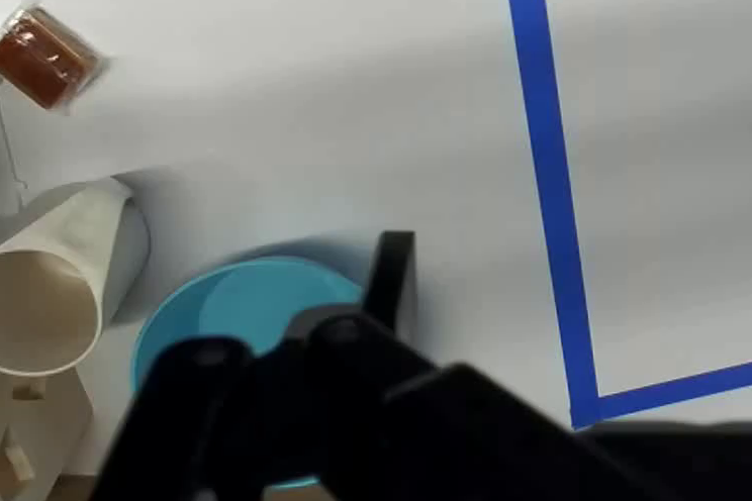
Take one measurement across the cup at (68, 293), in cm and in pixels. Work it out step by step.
Real span ≈ 7.6 cm
Opposite edges: (13, 233), (101, 329)
Span in pixels = √((101 - 13)² + (329 - 233)²) = 130 px
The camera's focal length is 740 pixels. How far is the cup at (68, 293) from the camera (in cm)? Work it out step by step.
Distance from the camera = focal length × real span / span in pixels = 740 × 7.6 / 130 = 43.3 cm
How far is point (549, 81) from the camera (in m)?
0.493
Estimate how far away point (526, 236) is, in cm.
53.5
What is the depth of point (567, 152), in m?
0.514
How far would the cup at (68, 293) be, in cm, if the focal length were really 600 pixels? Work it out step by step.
Distance from the camera = focal length × real span / span in pixels = 600 × 7.6 / 130 = 35.1 cm
